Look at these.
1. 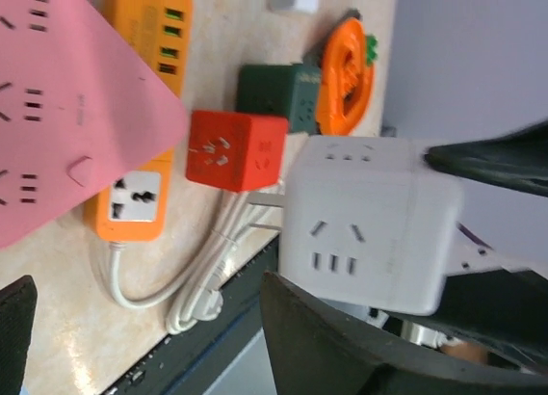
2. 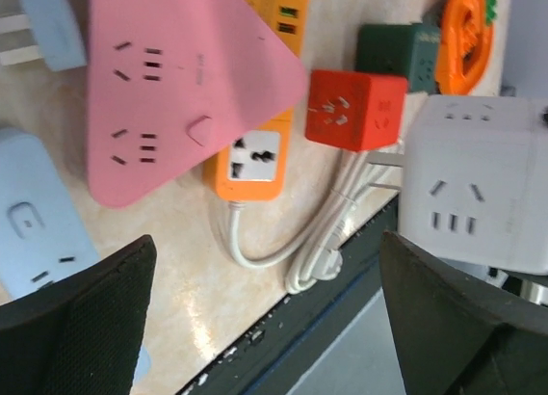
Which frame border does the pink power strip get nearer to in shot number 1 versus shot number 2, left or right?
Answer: Left
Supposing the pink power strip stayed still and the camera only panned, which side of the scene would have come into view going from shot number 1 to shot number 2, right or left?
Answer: Left
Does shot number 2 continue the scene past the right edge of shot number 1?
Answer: No
